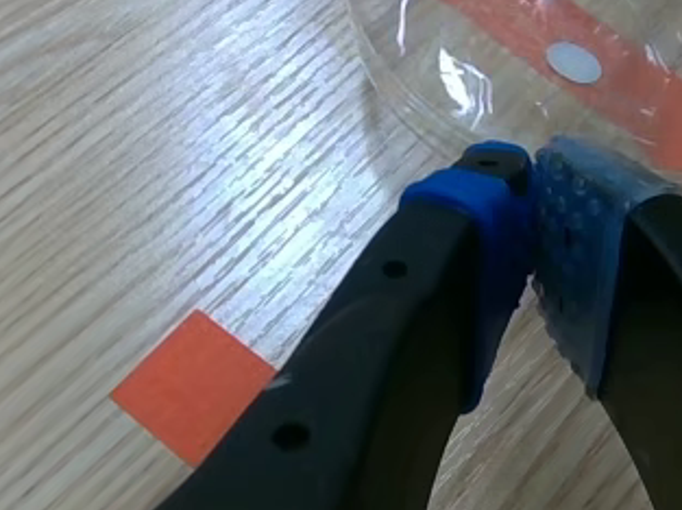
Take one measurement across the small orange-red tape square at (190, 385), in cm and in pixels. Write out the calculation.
True span ≈ 2.0 cm
Endpoints: (151, 432), (233, 336)
Apparent span = √((233 - 151)² + (432 - 336)²) = 126 px
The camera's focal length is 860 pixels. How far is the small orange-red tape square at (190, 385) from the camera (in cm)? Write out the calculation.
Distance from the camera = focal length · true span / apparent span = 860 · 2.0 / 126 = 13.7 cm
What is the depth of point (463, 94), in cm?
17.7
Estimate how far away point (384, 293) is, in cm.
8.6
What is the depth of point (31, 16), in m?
0.183
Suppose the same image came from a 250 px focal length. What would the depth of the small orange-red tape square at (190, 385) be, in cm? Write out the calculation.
Distance from the camera = focal length · true span / apparent span = 250 · 2.0 / 126 = 4.0 cm
